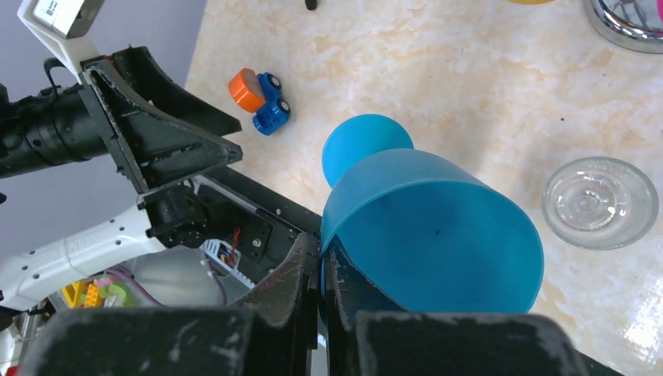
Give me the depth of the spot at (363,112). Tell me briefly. It's 48.5 cm away.
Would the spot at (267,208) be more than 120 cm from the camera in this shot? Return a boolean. false
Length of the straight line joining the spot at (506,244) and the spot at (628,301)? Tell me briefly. Around 27.5 cm, point to point.
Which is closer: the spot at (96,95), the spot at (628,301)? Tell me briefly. Closer: the spot at (96,95)
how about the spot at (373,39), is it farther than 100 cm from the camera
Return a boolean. false
